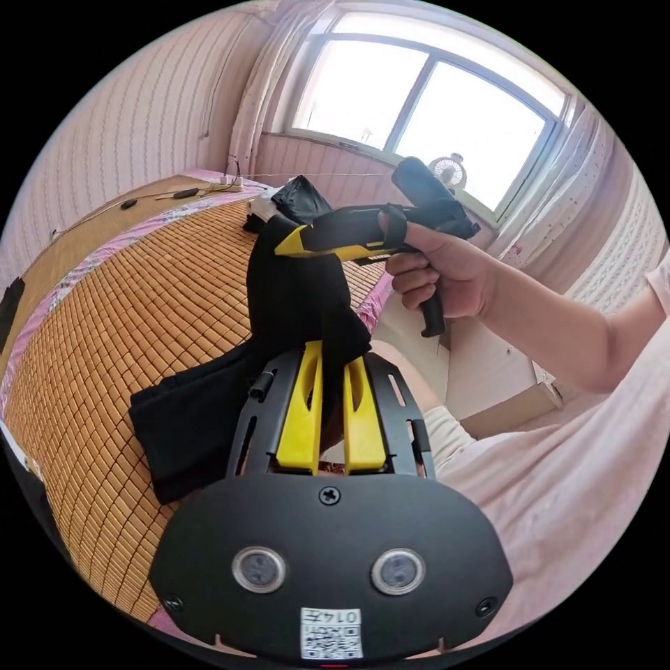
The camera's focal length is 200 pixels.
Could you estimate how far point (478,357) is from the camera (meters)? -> 1.124 m
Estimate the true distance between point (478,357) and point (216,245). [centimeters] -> 155.1 cm
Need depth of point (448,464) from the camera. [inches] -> 9.3 in
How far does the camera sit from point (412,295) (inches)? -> 7.0 in
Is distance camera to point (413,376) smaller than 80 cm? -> yes
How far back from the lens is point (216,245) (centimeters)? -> 57.0 cm
